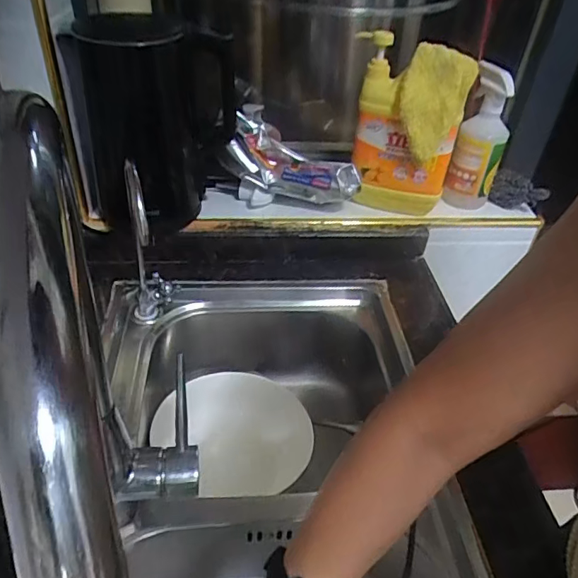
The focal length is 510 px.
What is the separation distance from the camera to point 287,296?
0.755m

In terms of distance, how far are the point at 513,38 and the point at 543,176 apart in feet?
0.816

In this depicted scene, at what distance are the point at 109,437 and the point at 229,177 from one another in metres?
0.507

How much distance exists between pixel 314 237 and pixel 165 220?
0.226 m

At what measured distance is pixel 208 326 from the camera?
0.739 m

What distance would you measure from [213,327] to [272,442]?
0.185m

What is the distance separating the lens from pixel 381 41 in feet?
2.499

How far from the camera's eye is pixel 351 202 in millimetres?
780

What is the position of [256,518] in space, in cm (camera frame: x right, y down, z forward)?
(-3.3, 22.9, 50.5)

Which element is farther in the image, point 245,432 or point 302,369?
point 302,369

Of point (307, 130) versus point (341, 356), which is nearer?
point (341, 356)

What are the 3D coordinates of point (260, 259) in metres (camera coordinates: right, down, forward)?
(-0.045, -0.046, 0.789)

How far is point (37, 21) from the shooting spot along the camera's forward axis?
59.4 centimetres

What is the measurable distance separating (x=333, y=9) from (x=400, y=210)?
1.722 feet

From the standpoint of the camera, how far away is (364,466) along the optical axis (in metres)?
0.346

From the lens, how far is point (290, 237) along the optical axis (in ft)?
2.572

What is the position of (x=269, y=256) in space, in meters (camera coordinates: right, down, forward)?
(-0.030, -0.051, 0.790)

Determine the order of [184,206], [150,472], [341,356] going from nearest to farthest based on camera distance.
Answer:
[150,472], [341,356], [184,206]

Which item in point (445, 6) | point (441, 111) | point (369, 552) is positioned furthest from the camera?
point (445, 6)

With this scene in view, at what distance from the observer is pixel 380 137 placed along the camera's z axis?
75.9cm

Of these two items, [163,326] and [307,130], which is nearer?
[163,326]

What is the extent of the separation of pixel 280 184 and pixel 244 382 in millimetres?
309

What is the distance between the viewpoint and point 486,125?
78.6 centimetres
